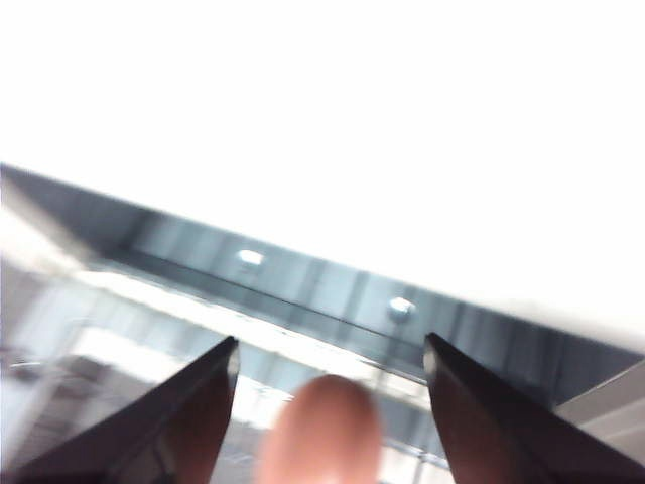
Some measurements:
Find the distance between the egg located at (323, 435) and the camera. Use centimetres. 15.9 centimetres
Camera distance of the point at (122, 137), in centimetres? 9.6 centimetres
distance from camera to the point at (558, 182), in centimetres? 7.6 centimetres
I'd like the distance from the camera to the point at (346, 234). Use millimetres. 81 millimetres
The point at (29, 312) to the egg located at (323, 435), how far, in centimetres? 25.3 centimetres
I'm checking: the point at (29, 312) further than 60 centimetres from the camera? nope
